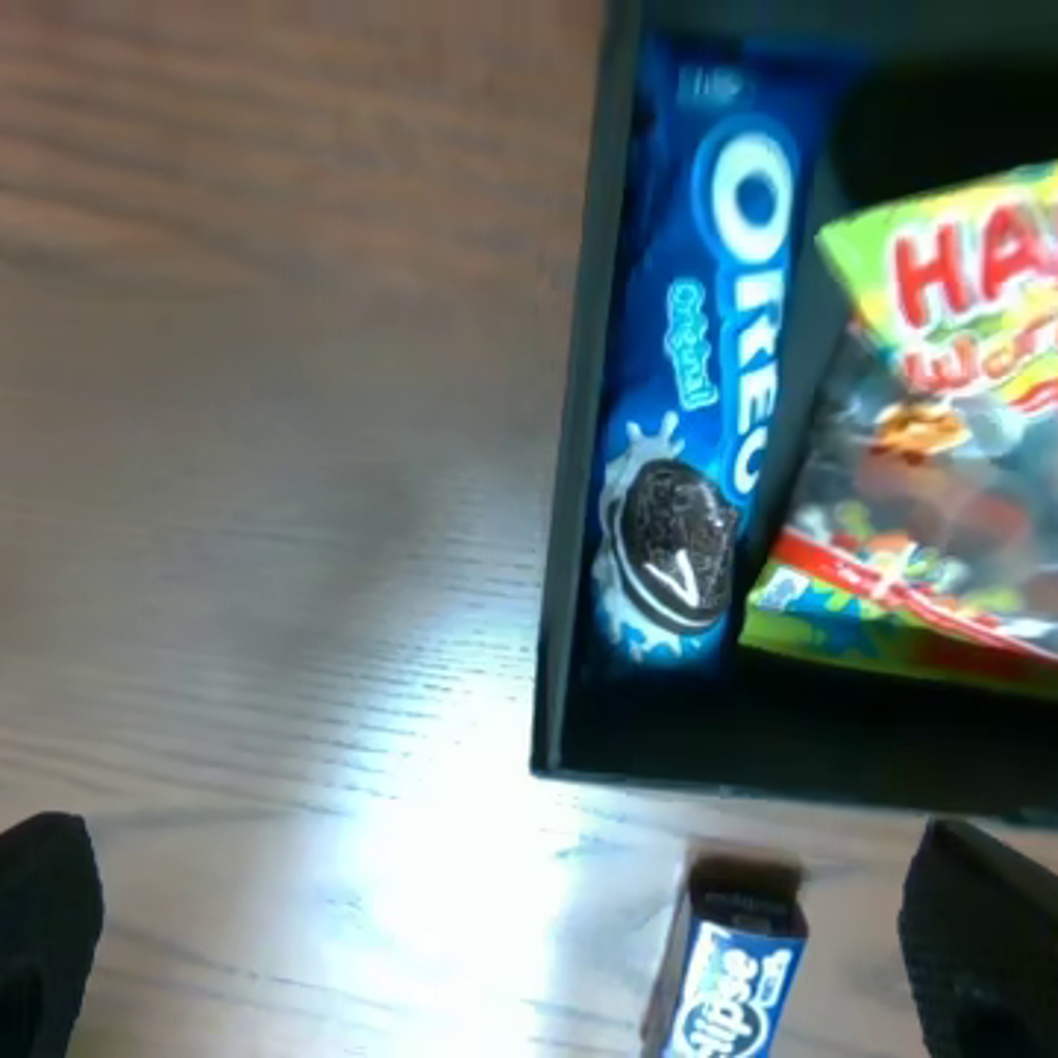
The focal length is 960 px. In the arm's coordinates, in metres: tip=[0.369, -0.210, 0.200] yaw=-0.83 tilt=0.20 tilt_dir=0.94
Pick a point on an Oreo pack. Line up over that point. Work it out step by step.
Oreo pack: at (703, 383)
Where the gripper would land: (516, 467)
Gap right in the image: about 0.047 m
Gap up in the image: about 0.032 m
Image right, in the arm's axes = (cos(yaw), sin(yaw)) = (cos(-0.83), sin(-0.83)) = (0.675, -0.738)
Image up, in the arm's axes = (-sin(yaw), cos(yaw)) = (0.738, 0.675)
Move = gap right * image right + gap up * image up = 0.047 * (0.675, -0.738) + 0.032 * (0.738, 0.675) = (0.055, -0.013) m
Goal = tip + move = (0.369, -0.210) + (0.055, -0.013) = (0.424, -0.223) m
Distance to move = sqrt(0.055^2 + (-0.013)^2) = 0.057 m
Lined up before the move (within 0.02 m)? 0.057 >= 0.02, so no
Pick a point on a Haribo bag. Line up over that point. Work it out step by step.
Haribo bag: at (1044, 383)
Where the gripper would land: (516, 467)
Gap right in the image: about 0.132 m
Gap up in the image: about 0.034 m
Image right, in the arm's axes = (cos(yaw), sin(yaw)) = (cos(-0.83), sin(-0.83)) = (0.675, -0.738)
Image up, in the arm's axes = (-sin(yaw), cos(yaw)) = (0.738, 0.675)
Move = gap right * image right + gap up * image up = 0.132 * (0.675, -0.738) + 0.034 * (0.738, 0.675) = (0.114, -0.074) m
Goal = tip + move = (0.369, -0.210) + (0.114, -0.074) = (0.483, -0.284) m
Distance to move = sqrt(0.114^2 + (-0.074)^2) = 0.136 m
Lined up before the move (within 0.02 m)? 0.136 >= 0.02, so no
